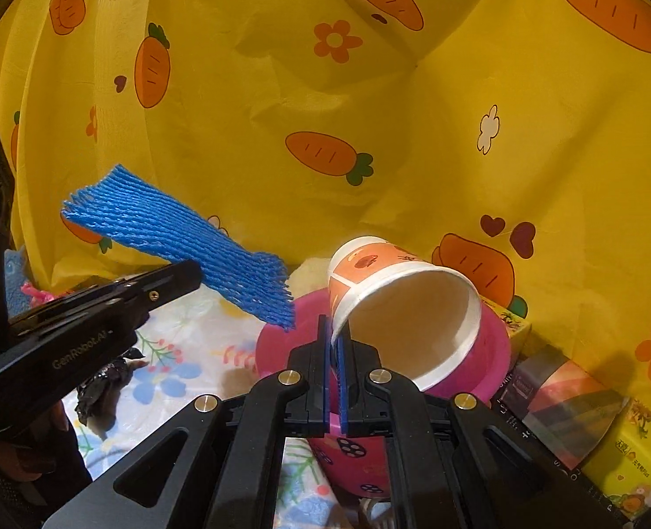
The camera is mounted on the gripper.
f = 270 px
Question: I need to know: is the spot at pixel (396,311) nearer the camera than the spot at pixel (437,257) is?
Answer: yes

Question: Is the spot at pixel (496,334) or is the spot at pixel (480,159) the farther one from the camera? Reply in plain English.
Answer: The spot at pixel (480,159), it's more distant.

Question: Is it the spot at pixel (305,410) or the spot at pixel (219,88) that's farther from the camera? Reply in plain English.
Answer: The spot at pixel (219,88) is the more distant one.

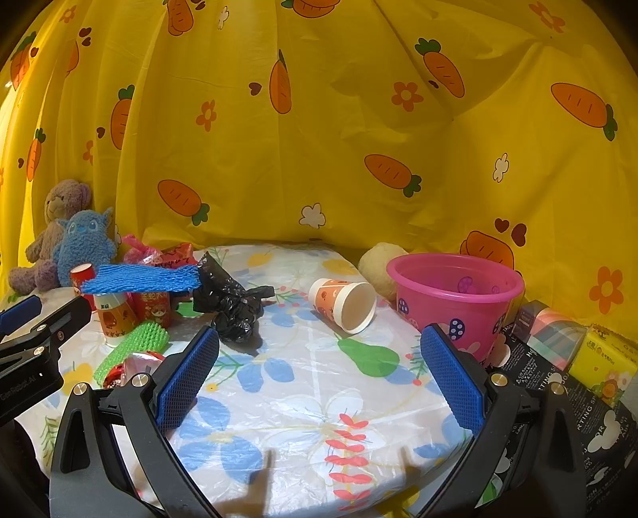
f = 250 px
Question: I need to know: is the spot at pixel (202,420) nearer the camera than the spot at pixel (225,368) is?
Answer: yes

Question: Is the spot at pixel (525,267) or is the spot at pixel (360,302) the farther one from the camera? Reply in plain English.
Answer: The spot at pixel (525,267), it's more distant.

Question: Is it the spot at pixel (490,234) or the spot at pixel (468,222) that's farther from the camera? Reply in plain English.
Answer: The spot at pixel (468,222) is the more distant one.

